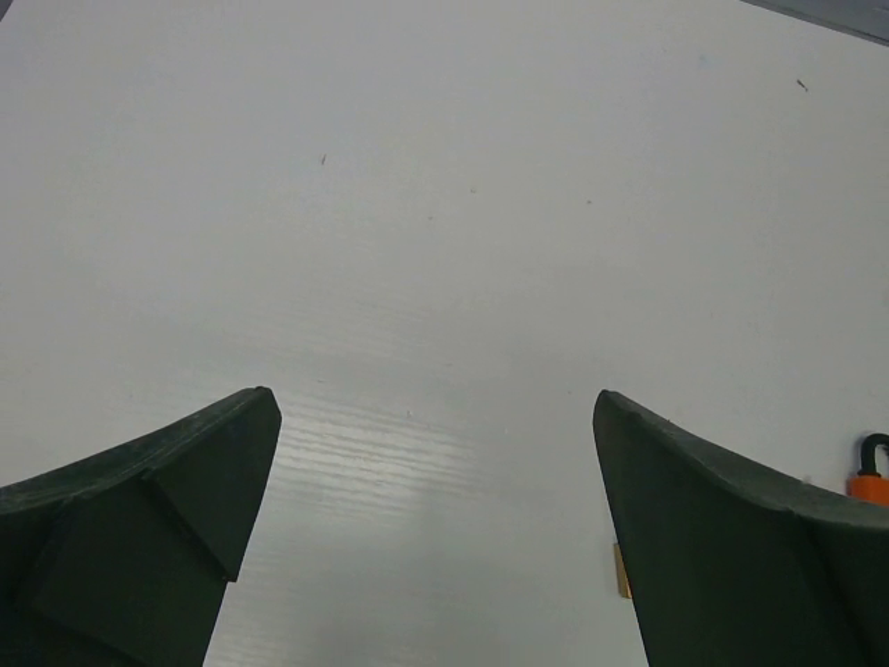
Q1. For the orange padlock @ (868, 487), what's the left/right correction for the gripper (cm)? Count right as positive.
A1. +24.2

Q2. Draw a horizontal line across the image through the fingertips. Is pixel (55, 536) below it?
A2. yes

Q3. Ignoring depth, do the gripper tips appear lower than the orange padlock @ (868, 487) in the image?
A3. no

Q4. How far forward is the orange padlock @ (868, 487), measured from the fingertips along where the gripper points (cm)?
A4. 4.8

